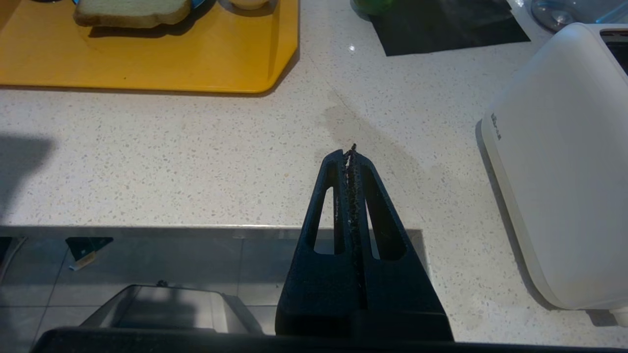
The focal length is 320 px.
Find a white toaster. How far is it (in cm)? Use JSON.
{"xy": [564, 172], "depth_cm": 26.8}
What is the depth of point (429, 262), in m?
0.33
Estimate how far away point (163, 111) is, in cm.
38.5
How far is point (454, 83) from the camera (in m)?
0.45
